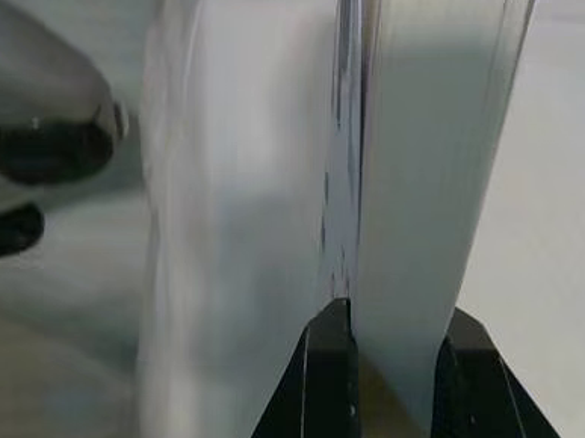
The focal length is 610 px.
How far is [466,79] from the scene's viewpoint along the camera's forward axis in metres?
0.068

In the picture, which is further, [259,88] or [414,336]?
[259,88]

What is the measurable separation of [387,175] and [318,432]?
3.0cm

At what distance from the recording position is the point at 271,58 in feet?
1.126

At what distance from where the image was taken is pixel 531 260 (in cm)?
31.3

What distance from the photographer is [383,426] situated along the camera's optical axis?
0.286 feet

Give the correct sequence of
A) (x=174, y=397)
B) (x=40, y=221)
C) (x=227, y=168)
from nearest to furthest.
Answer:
1. (x=174, y=397)
2. (x=227, y=168)
3. (x=40, y=221)

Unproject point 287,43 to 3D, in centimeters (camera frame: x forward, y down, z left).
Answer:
(35.1, -9.7, 0.2)

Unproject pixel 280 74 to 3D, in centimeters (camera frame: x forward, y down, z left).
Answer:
(33.8, -7.7, 0.6)

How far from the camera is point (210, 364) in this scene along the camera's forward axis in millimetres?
253

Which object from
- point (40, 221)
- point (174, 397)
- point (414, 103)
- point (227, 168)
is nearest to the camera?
point (414, 103)

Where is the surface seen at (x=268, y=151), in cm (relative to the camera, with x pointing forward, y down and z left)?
(31.1, -3.3, 1.1)

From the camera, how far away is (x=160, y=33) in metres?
0.359

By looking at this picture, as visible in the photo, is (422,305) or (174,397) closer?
(422,305)

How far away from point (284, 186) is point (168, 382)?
0.107 meters

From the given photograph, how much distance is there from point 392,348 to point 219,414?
0.178m

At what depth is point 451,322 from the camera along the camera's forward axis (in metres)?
0.083

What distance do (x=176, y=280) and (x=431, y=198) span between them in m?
0.211

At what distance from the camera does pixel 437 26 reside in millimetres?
66

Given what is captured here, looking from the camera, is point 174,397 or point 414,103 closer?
point 414,103

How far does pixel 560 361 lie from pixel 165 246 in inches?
7.59

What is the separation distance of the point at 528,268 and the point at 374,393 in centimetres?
25.1

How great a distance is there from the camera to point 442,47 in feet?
0.219
